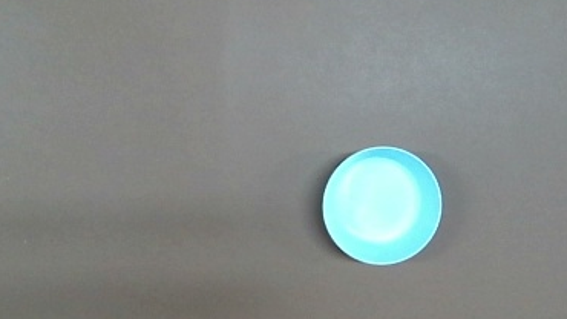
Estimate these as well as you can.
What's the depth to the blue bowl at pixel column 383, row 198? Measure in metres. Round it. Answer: 0.63
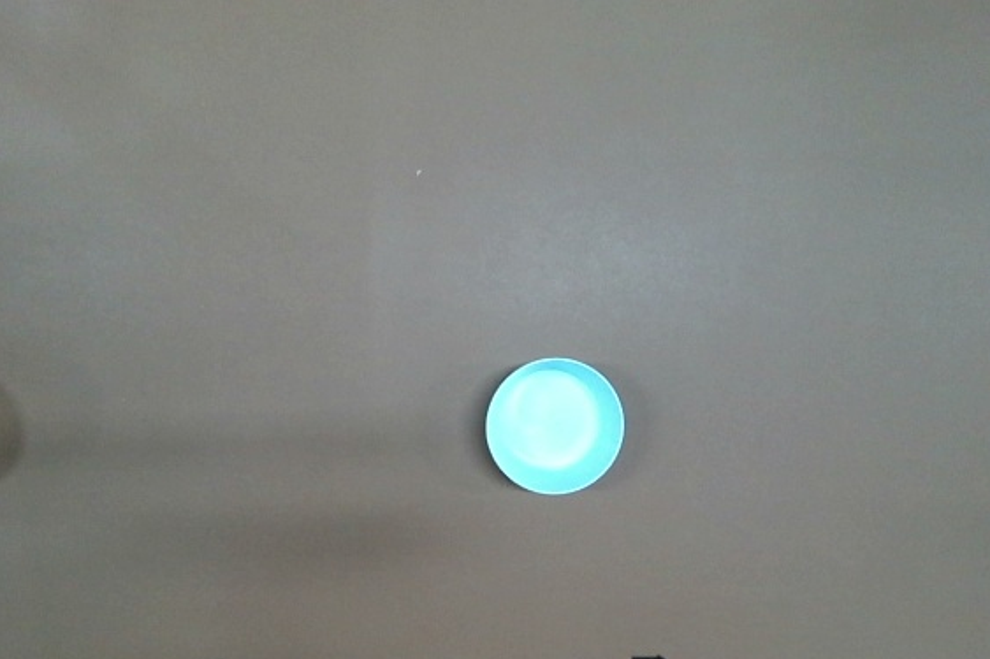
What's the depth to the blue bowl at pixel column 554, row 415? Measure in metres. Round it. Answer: 0.63
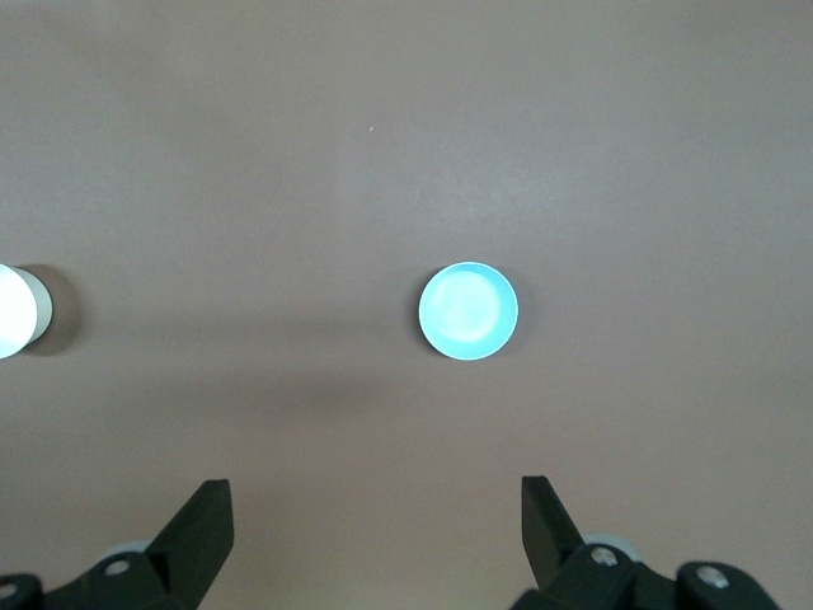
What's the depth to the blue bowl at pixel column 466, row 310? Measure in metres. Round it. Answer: 0.63
